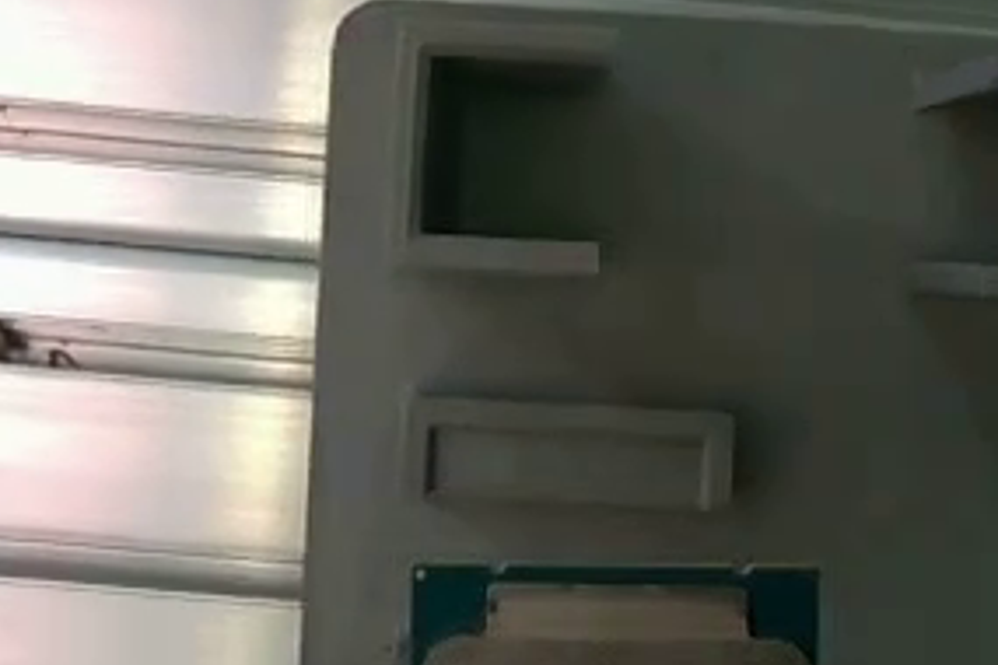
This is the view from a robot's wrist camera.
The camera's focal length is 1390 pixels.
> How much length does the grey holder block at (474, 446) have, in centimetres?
5.6 centimeters.
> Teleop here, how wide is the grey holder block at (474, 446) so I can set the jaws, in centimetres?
1.6 centimeters.
